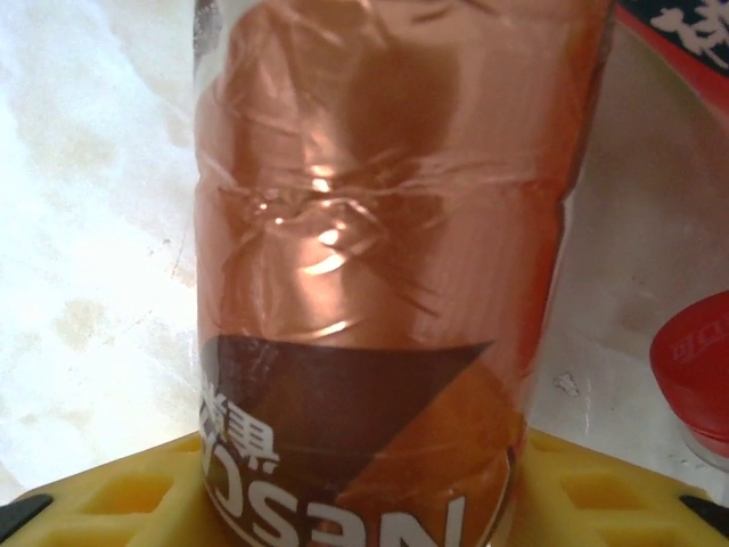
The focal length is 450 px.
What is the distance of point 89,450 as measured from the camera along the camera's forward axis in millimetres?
114

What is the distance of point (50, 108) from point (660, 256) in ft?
0.474

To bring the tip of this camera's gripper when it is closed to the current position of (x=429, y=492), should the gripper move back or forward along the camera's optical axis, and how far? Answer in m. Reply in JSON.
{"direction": "back", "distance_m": 0.036}

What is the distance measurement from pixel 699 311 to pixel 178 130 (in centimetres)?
11.3

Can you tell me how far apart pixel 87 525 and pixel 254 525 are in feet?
0.069

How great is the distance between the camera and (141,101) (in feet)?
0.328

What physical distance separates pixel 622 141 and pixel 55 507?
0.125 meters

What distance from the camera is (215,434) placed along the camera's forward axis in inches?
2.54

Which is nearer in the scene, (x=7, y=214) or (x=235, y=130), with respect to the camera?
(x=235, y=130)

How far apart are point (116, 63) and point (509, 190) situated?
0.093 meters

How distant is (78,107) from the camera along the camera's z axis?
0.100 metres

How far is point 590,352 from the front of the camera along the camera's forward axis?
0.356 feet

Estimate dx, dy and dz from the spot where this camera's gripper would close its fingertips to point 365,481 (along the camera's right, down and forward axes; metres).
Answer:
(-0.001, -0.010, -0.037)

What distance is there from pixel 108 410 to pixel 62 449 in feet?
0.056

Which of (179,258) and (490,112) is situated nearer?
(490,112)

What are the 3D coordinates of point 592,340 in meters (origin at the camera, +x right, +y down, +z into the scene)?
(0.055, 0.015, 0.108)

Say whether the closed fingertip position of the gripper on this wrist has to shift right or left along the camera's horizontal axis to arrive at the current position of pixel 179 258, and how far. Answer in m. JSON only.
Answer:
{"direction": "left", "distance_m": 0.044}

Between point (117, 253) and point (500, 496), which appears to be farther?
point (117, 253)

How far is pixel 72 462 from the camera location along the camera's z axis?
11.5cm

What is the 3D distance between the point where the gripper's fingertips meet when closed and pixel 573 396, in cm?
5.4

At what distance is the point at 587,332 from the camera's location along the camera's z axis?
0.353ft

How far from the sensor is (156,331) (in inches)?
4.27

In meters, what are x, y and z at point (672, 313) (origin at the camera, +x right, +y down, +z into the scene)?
(0.074, 0.009, 0.107)

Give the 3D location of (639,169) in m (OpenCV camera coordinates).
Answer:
(0.063, -0.025, 0.102)

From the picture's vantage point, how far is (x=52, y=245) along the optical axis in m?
0.105
